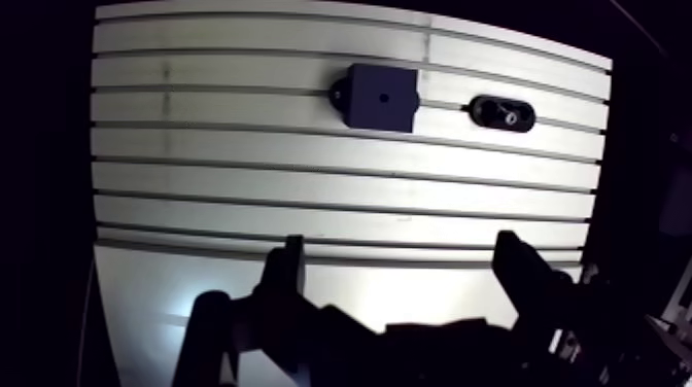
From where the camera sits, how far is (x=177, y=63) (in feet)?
1.565

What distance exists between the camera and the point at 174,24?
1.520ft

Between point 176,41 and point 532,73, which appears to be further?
point 532,73

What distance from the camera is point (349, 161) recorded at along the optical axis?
20.56 inches

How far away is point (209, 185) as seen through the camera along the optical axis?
0.521 m

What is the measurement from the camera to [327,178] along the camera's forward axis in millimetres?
526

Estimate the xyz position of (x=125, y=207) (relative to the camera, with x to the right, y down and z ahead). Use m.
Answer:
(-0.301, 0.015, 0.522)

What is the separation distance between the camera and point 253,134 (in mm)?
507

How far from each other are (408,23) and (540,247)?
400 millimetres

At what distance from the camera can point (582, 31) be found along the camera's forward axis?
19.67 inches

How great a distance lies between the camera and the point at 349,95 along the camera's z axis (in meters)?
0.443

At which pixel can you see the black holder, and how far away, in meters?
[491,111], 0.496 meters

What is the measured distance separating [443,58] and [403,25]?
69 millimetres

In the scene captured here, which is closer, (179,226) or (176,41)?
(176,41)

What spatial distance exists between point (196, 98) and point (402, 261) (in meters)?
0.366

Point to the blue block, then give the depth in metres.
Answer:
[381,97], 0.440 metres

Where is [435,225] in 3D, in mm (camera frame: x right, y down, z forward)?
(148, 41, 551)

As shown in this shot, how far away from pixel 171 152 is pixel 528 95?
1.679ft

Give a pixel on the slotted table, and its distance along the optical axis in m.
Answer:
(308, 196), 0.531 m

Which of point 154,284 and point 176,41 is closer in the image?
point 176,41
